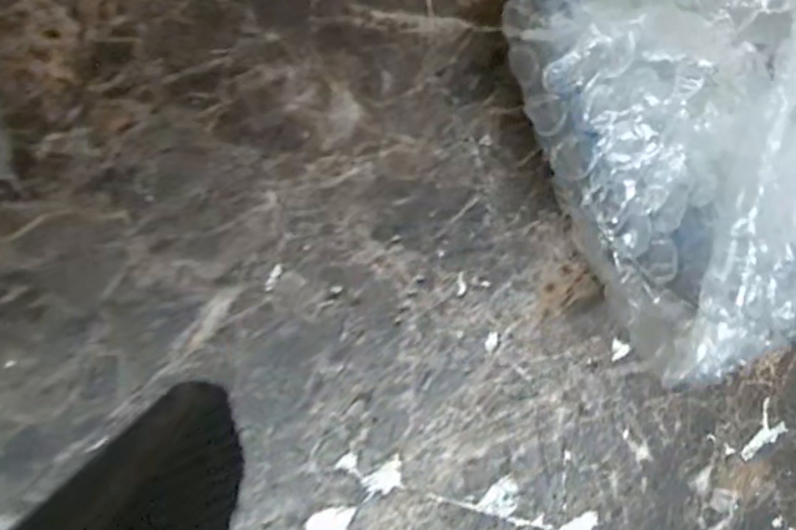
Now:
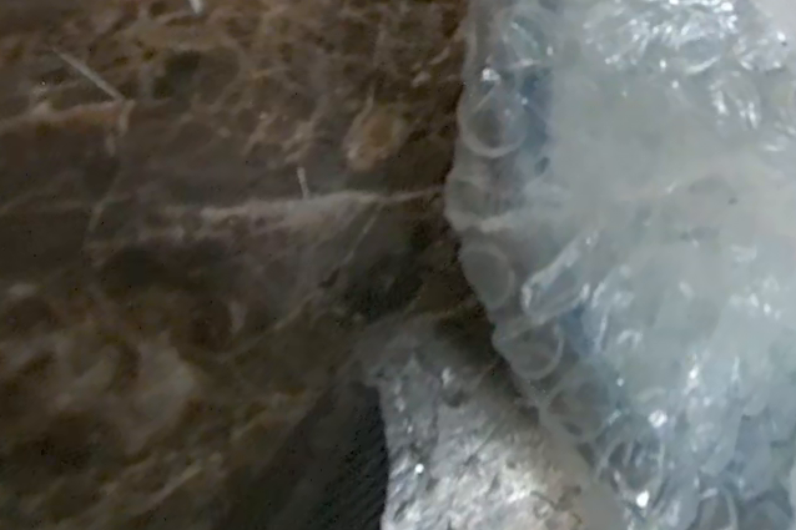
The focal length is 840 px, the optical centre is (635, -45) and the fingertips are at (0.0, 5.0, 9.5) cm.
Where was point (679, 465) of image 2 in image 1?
[638, 214]
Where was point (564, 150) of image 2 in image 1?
out of view
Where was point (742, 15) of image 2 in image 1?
out of view
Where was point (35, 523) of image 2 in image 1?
[270, 177]
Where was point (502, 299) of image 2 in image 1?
[530, 82]
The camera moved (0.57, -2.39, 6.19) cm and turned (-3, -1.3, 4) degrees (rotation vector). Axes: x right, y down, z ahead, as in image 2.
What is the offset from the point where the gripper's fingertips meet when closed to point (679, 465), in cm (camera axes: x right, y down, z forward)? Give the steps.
Same point in image 1: (638, 214)
Lens distortion: small
With the camera's turn undone = (638, 214) rotated by (3, 1.3, -4) degrees = (673, 165)
Shift in y = 165 − 465 = -300 px
Pixels from centre = 165 − (-45) = 210 px
Depth = (focal length × move down − pixels from centre × move ahead) / shift = (840 × (-2.39) − 210 × 6.19) / (-300) = (-2007.6 − 1299.9) / (-300) = -3307.5 / (-300) = 11.0 cm
Right of the camera ≈ 0.6 cm
Down from the camera ≈ 6.3 cm
From the fingertips = (right, down, depth) − fingertips = (0.6, 6.3, 11.0) − (0.0, 5.0, 9.5) = (0.6, 1.3, 1.5) cm
Is that point where the fingertips would close? maybe
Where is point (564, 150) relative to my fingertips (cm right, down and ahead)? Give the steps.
Same point in image 1: out of view, so can't triangulate
Depth by eye ≈ 10.5 cm
Right of the camera = (x − centre x) × depth / focal length = (564 − 635) × 10.5 / 840 = -0.9 cm
Down from the camera = (y − centre y) × depth / focal length = (150 − (-45)) × 10.5 / 840 = 2.4 cm
From the fingertips = (right, down, depth) − fingertips = (-0.9, 2.4, 10.5) − (0.0, 5.0, 9.5) = (-0.9, -2.6, 1.0) cm
Is that point where the fingertips would close? no
